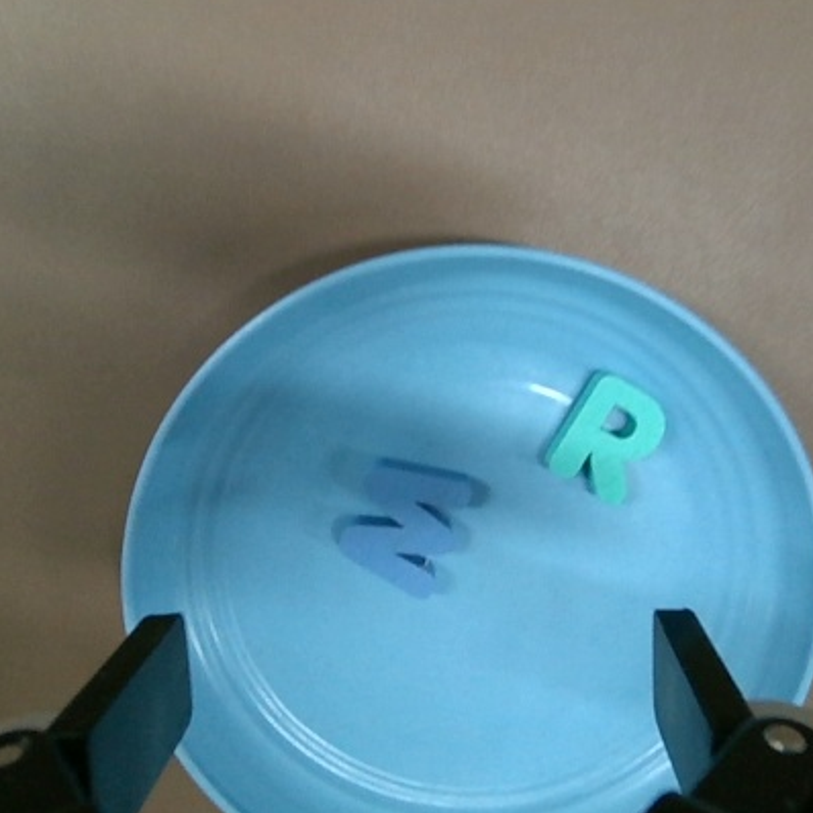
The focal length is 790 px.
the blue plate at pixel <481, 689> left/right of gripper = right
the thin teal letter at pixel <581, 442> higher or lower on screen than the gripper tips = higher
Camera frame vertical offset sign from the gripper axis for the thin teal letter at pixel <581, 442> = up
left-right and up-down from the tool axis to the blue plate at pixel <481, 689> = right by 1.4 cm, down by 5.9 cm
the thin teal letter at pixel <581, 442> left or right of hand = right
